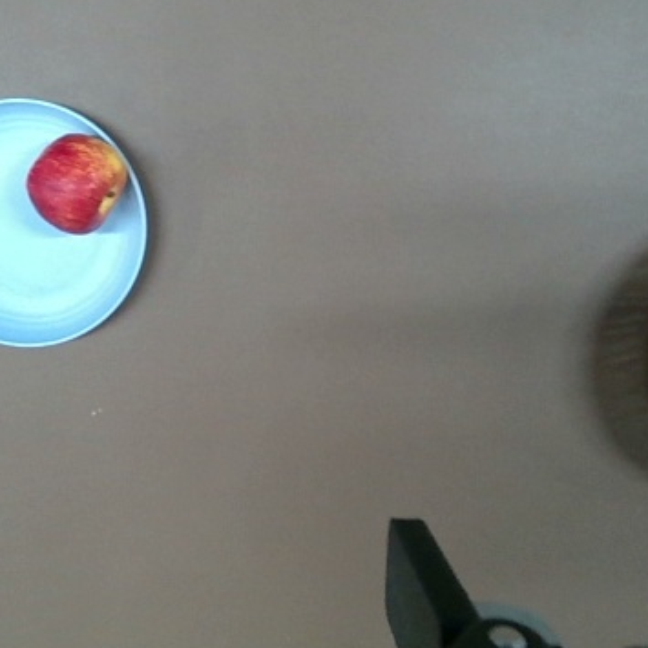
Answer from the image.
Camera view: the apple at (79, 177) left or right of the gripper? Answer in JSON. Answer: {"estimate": "left"}
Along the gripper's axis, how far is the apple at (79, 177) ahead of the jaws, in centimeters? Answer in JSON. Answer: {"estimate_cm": 35.9}
